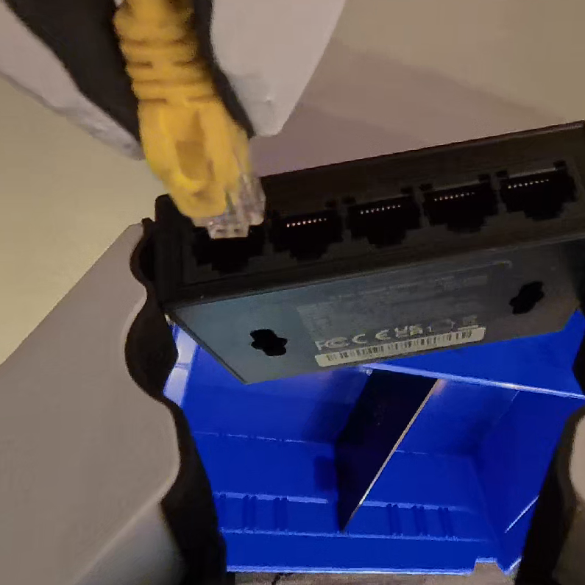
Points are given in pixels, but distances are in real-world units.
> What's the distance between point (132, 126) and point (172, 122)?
Looks like 0.6 centimeters.
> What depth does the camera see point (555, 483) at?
Roughly 7.1 centimeters from the viewpoint.
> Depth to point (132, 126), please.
Roughly 8.4 centimeters from the viewpoint.
